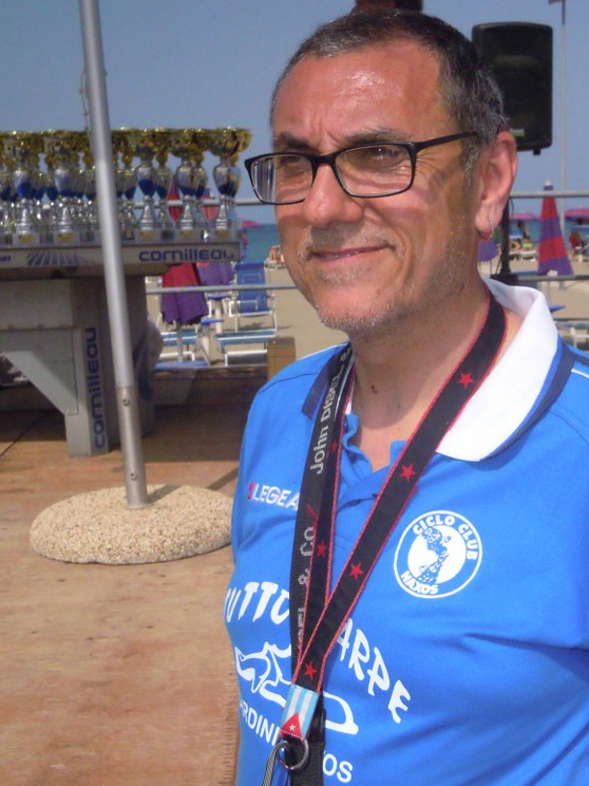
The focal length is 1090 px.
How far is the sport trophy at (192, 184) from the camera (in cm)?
382.8
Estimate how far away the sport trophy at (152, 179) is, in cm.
380.8
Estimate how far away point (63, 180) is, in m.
3.712
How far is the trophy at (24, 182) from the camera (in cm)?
394.9
